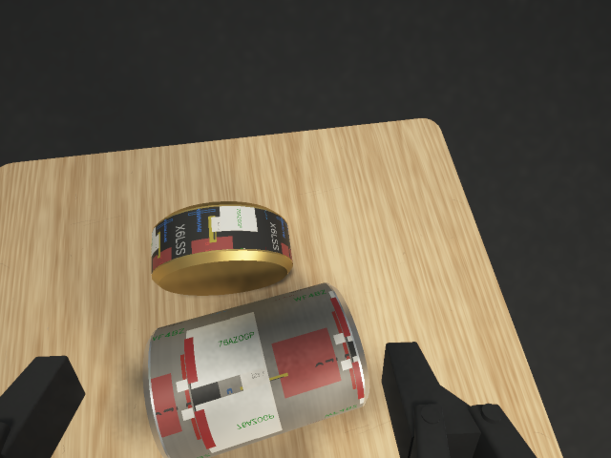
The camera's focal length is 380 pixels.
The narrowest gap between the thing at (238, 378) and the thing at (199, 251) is 1.2 centimetres.
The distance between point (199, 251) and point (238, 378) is 6.6 centimetres.
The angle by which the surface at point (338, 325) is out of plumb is 80 deg.
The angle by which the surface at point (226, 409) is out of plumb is 63 deg.
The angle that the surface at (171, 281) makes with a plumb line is 0 deg.
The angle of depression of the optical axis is 68 deg.
